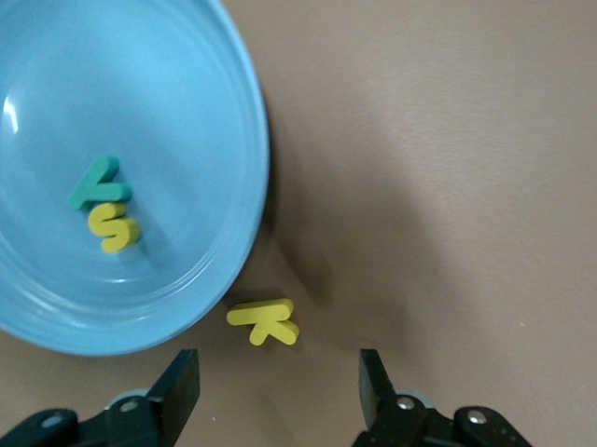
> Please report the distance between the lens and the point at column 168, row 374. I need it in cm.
13.1 centimeters
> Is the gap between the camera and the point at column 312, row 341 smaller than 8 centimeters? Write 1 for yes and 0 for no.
0
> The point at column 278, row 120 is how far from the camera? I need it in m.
0.170 meters
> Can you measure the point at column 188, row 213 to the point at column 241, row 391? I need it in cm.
10.3 centimeters
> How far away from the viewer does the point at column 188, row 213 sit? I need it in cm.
18.2 centimeters
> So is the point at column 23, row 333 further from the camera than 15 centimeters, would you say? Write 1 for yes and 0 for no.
1
